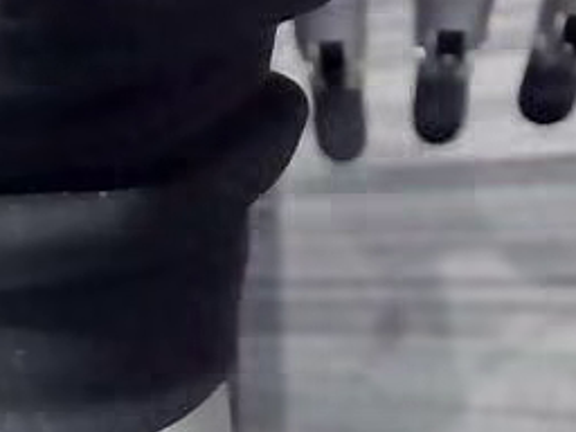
1. The surface at (343, 316) is how far from the camera?
About 24.9 in.
2. The surface at (241, 410) is how far from the camera?
About 27.4 in.
3. The surface at (574, 264) is how far from the camera?
About 20.5 in.
4. The surface at (349, 282) is how far from the camera?
About 24.7 in.
5. The surface at (196, 309) is how far from the camera?
About 2.9 in.
6. The surface at (248, 138) is how far from the camera?
About 2.8 in.
